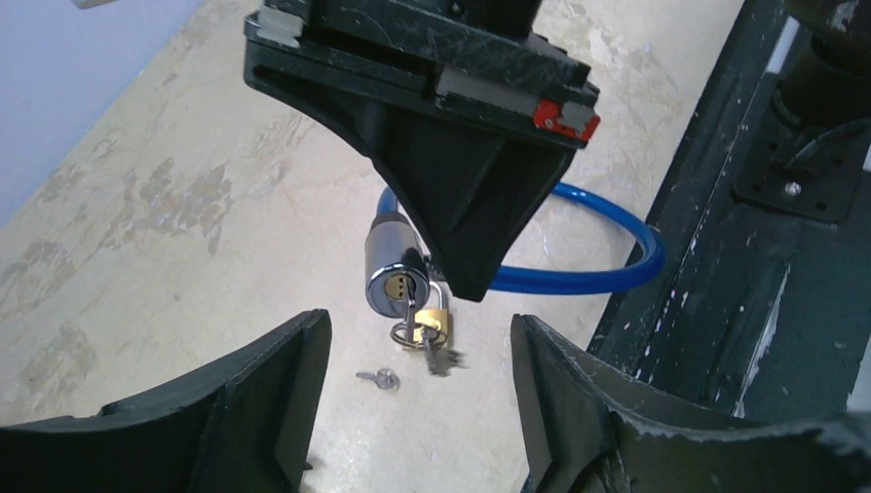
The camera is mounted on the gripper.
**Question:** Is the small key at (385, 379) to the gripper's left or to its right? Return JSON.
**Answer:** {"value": "left"}

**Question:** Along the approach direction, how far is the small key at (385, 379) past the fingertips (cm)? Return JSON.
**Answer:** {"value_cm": 7.5}

